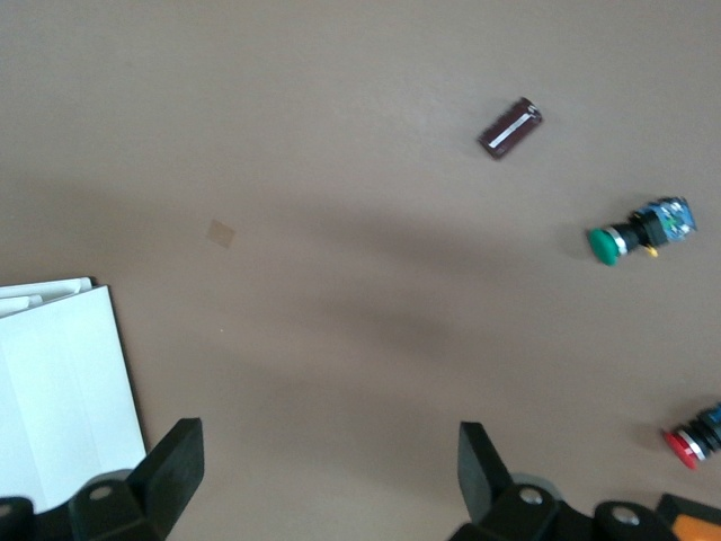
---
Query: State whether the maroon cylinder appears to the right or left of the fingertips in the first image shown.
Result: right
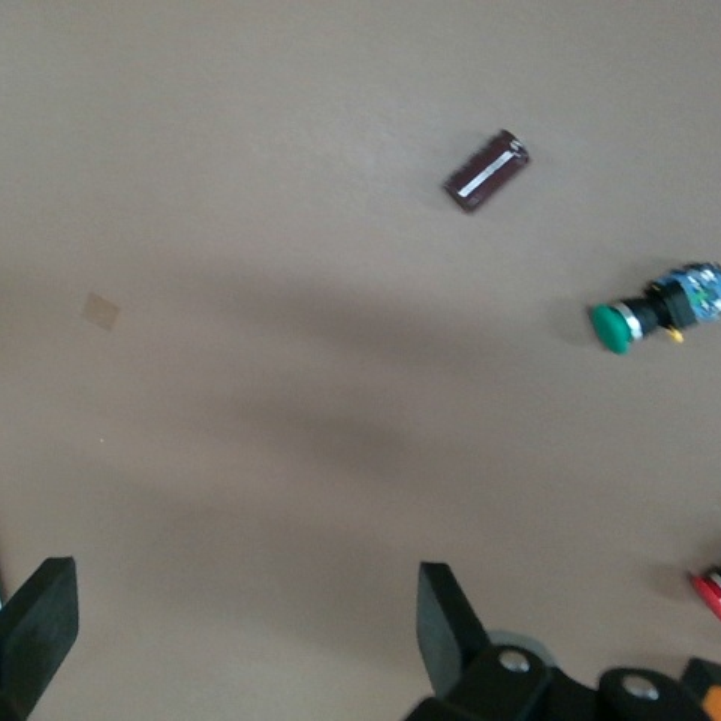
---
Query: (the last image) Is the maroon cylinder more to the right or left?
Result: right
